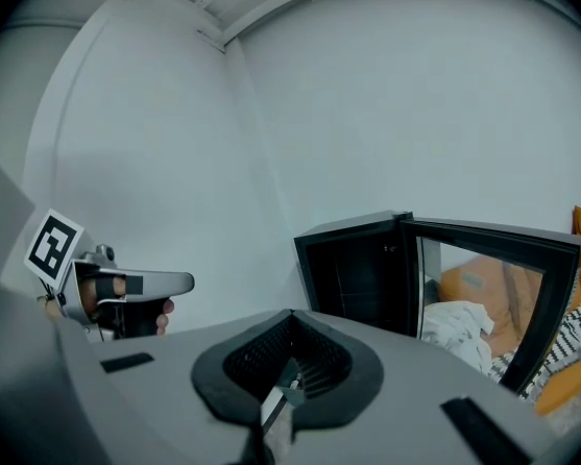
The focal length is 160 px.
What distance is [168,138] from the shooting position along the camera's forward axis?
20.08 inches

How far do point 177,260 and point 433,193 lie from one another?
115.1cm

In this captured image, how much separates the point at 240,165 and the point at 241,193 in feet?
0.603

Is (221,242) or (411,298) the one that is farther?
(221,242)

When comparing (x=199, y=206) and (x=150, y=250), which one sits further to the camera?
(x=199, y=206)

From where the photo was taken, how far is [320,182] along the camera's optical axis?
2.747ft

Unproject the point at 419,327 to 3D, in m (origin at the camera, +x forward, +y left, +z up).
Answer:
(0.372, -0.419, -0.309)

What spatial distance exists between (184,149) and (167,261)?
48.0cm

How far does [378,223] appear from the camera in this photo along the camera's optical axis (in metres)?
0.443

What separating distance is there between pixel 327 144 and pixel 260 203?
1.698 feet

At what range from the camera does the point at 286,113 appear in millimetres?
832

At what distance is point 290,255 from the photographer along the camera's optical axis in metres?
0.927

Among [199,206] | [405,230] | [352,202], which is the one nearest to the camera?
[405,230]

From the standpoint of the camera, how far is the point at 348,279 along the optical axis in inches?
31.17

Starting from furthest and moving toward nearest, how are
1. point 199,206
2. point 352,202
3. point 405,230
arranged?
point 352,202 > point 199,206 > point 405,230

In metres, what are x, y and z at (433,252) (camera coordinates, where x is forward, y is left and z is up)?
(0.302, -0.348, -0.048)

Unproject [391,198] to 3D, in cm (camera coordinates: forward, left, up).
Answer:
(69.6, -50.3, 17.2)

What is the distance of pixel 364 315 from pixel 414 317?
462 millimetres

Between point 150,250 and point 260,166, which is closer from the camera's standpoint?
point 150,250

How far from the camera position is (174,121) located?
532 millimetres

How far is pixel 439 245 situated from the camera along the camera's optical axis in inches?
10.86

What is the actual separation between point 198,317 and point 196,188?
0.539 meters

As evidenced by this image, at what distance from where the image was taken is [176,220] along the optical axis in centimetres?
52.9
